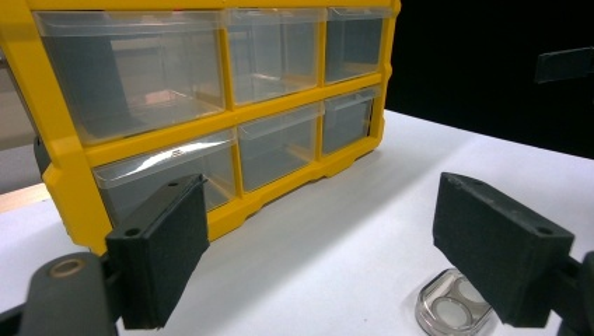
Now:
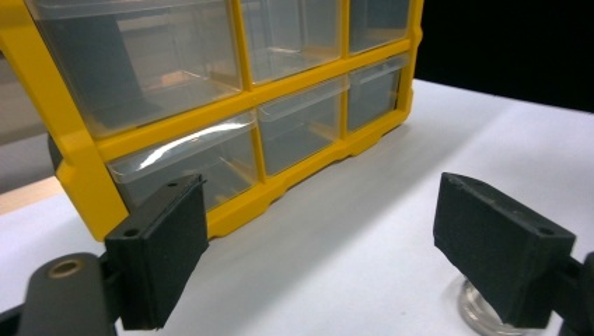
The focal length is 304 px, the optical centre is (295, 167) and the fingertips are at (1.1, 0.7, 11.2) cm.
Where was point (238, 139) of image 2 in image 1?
[219, 155]
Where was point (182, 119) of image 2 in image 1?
[167, 132]
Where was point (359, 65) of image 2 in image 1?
[334, 93]
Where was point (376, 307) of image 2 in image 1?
[340, 314]
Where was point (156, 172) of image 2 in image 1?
[138, 180]
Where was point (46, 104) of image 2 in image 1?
[42, 110]
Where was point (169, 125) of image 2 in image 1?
[155, 137]
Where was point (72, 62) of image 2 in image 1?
[70, 74]
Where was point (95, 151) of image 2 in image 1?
[83, 157]
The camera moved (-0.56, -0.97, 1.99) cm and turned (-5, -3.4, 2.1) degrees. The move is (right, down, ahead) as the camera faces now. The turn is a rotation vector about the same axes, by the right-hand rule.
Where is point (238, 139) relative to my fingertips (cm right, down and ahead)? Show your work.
Same point in image 1: (219, 155)
Lens distortion: small
With the camera's turn undone = (219, 155) rotated by (5, 3.4, -2.1) degrees = (237, 131)
Shift in y = 131 - 139 = -8 px, too small to triangulate
Depth by eye: about 26.5 cm
Right of the camera = (x - centre x) * depth / focal length = (238 - 295) * 26.5 / 304 = -5.0 cm
Down from the camera = (y - centre y) * depth / focal length = (139 - 167) * 26.5 / 304 = -2.4 cm
From the fingertips = (right, down, depth) - fingertips = (-5.0, -2.4, 26.5) - (1.1, 0.7, 11.2) = (-6.1, -3.1, 15.3) cm
Would closing now pinch that exact spot? no
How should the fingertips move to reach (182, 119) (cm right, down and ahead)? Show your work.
Same point in image 1: (167, 132)
Lens distortion: small
With the camera's turn undone = (167, 132) rotated by (5, 3.4, -2.1) degrees = (185, 110)
Shift in y = 110 - 119 = -9 px, too small to triangulate
Depth by eye: about 21.6 cm
Right of the camera = (x - centre x) * depth / focal length = (182 - 295) * 21.6 / 304 = -8.0 cm
Down from the camera = (y - centre y) * depth / focal length = (119 - 167) * 21.6 / 304 = -3.4 cm
From the fingertips = (right, down, depth) - fingertips = (-8.0, -3.4, 21.6) - (1.1, 0.7, 11.2) = (-9.1, -4.1, 10.4) cm
Would closing now pinch that exact spot? no
